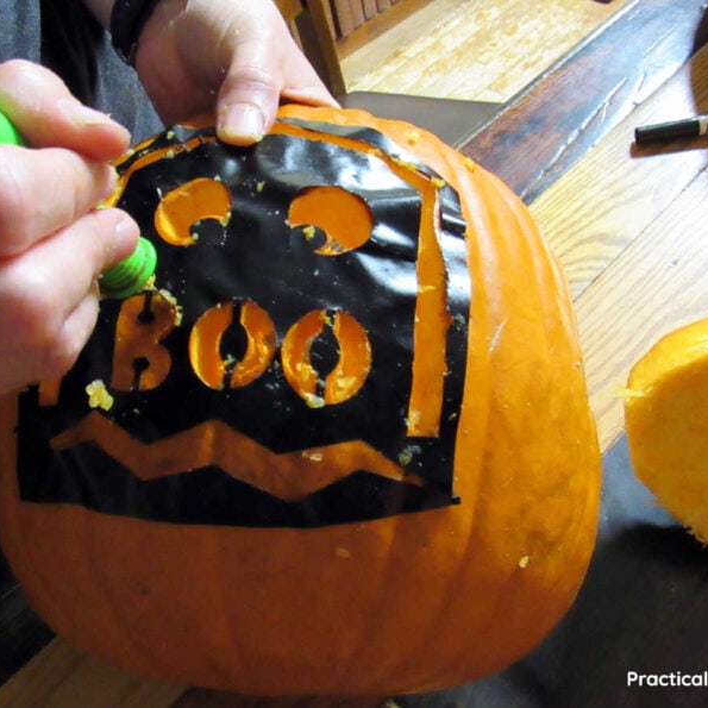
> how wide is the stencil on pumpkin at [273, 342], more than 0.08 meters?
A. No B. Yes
B. Yes
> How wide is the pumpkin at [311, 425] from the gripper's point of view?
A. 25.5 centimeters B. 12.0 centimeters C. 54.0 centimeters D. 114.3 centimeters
A. 25.5 centimeters
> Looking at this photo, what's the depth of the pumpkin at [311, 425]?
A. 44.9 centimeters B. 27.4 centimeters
A. 44.9 centimeters
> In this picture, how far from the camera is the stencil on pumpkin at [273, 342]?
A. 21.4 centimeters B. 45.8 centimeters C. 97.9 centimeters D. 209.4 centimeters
B. 45.8 centimeters
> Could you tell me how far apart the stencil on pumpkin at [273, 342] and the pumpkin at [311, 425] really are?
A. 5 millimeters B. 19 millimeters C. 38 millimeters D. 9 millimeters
C. 38 millimeters
